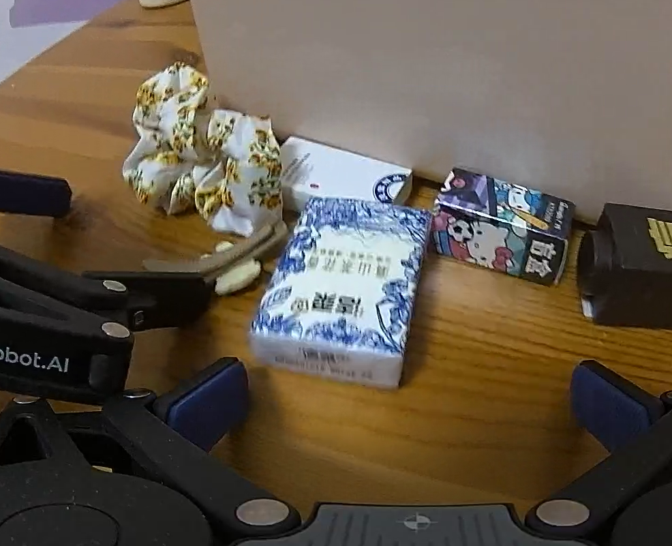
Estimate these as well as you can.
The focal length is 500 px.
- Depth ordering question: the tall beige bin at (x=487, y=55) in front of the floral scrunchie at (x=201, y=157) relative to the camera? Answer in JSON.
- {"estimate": true}
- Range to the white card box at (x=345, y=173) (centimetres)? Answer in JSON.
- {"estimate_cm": 20.6}
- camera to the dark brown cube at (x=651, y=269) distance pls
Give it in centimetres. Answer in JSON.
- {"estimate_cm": 14.1}
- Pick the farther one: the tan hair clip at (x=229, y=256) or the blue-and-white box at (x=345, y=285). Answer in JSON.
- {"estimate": "tan hair clip"}
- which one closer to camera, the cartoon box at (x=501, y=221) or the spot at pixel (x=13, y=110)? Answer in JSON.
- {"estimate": "cartoon box at (x=501, y=221)"}
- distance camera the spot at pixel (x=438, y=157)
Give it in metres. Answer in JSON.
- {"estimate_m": 0.194}
